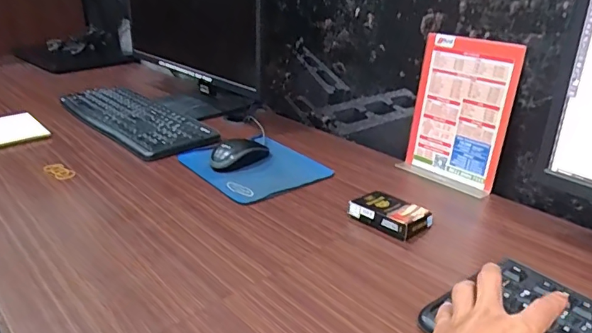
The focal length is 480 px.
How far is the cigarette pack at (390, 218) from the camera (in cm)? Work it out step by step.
Endpoints: (350, 200), (426, 229)
True size ≈ 10.6 cm
Apparent size = √((426 - 350)² + (229 - 200)²) = 81 px
Depth = focal length · true size / apparent size = 480 · 10.6 / 81 = 62.8 cm
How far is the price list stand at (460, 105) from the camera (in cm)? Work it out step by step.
Endpoints: (478, 38), (443, 185)
True size ≈ 22.6 cm
Apparent size = √((478 - 443)² + (185 - 38)²) = 151 px
Depth = focal length · true size / apparent size = 480 · 22.6 / 151 = 71.8 cm
